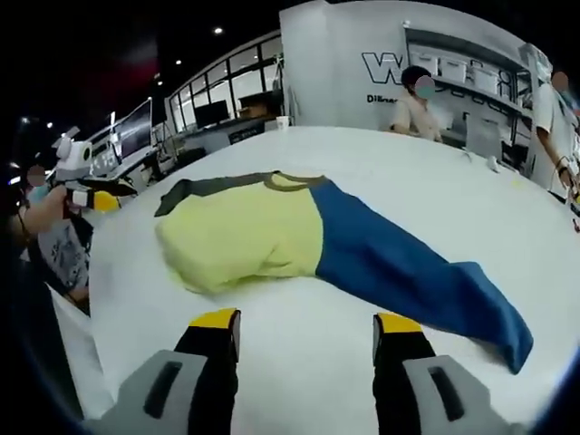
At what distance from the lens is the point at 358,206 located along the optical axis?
286mm

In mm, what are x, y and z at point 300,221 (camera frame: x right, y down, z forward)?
(1, -7, 263)

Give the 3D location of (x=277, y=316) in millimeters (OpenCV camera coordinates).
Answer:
(-20, 84, 163)

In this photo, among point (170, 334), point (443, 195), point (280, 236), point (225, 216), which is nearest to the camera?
point (170, 334)

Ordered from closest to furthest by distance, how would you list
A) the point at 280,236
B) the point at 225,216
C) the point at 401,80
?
the point at 280,236, the point at 225,216, the point at 401,80

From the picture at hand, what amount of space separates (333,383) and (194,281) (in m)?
0.178

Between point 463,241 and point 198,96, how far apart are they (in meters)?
3.565

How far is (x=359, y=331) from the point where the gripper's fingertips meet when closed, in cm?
6.0

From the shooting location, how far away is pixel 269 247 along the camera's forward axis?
22.1 cm

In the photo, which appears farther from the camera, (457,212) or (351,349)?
(457,212)

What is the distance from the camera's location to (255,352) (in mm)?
135

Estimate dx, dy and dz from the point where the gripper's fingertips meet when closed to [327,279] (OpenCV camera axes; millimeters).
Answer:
(18, 0, 65)

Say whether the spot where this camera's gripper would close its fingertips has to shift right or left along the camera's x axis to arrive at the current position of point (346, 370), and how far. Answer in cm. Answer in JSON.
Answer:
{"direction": "right", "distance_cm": 2.7}

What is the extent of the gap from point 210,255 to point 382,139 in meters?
0.735

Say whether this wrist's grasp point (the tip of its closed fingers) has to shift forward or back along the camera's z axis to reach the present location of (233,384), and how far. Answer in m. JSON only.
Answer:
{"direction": "back", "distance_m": 0.074}

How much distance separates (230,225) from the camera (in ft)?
0.836

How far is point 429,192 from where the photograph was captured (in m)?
0.330

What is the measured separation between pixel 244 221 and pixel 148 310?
0.180 metres

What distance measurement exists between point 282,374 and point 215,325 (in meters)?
0.084

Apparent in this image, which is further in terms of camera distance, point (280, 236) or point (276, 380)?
point (280, 236)

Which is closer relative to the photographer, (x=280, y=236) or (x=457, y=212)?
(x=280, y=236)

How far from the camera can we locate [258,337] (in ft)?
0.481

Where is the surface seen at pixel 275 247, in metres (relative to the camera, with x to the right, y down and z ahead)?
(-0.029, 0.025, 0.224)

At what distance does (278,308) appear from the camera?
169 mm

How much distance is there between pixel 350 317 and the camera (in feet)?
0.518

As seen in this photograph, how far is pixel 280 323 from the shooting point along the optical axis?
158 mm

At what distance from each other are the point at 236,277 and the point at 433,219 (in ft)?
1.001
